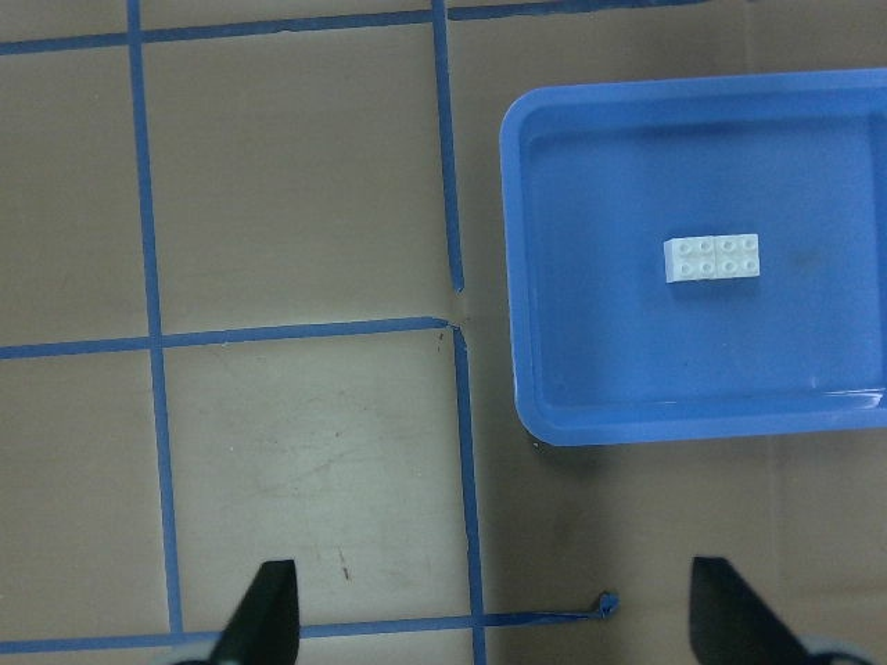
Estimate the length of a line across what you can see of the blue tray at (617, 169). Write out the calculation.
Physical span ≈ 26.5 cm
Opposite edges: (691, 79), (712, 436)
Span in pixels = √((712 − 691)² + (436 − 79)²) = 358 px
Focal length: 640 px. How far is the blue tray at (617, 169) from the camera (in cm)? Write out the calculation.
Distance = focal length × physical span / span in pixels = 640 × 26.5 / 358 = 47.4 cm
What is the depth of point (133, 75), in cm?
51.3
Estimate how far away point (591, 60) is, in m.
0.51
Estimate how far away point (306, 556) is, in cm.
51.6
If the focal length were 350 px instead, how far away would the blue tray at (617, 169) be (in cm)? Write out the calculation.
Distance = focal length × physical span / span in pixels = 350 × 26.5 / 358 = 25.9 cm
